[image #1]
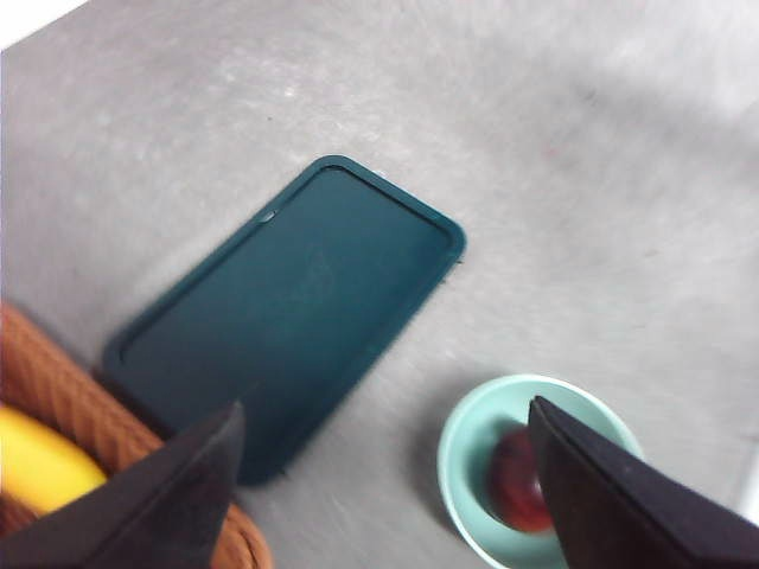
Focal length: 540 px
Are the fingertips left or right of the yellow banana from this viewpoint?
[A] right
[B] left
A
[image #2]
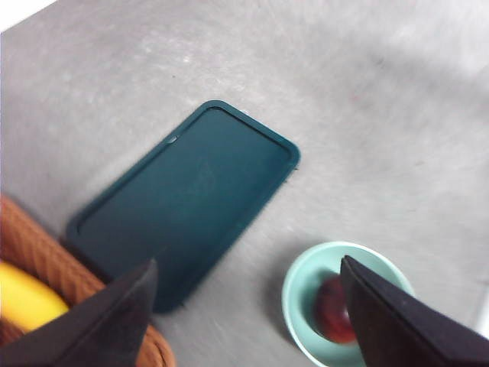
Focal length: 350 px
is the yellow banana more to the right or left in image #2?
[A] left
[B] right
A
